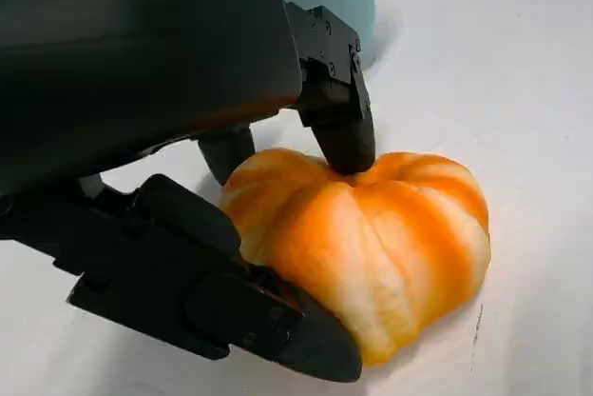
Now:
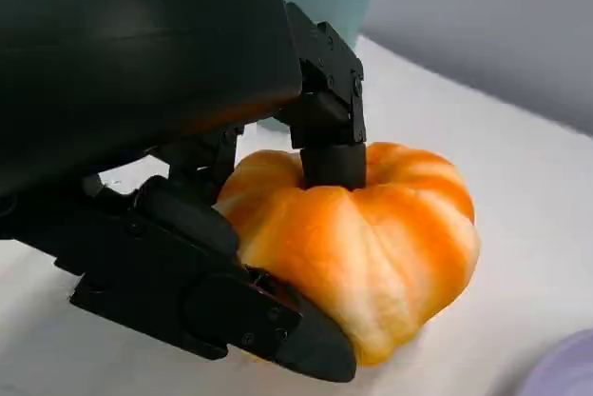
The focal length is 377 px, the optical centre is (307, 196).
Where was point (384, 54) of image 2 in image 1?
out of view
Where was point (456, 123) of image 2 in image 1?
out of view
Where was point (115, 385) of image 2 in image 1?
[221, 365]
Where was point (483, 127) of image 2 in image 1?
out of view
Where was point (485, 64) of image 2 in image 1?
out of view
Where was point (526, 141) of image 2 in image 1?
out of view
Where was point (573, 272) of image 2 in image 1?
out of view
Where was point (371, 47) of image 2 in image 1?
out of view
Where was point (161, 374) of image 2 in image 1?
hidden
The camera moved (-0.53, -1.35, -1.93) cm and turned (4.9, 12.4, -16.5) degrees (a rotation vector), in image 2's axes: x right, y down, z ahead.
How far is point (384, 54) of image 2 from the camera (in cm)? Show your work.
Same point in image 1: out of view, so can't triangulate
Depth ≈ 37.0 cm
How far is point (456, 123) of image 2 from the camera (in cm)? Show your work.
Same point in image 1: out of view, so can't triangulate
Depth ≈ 30.5 cm
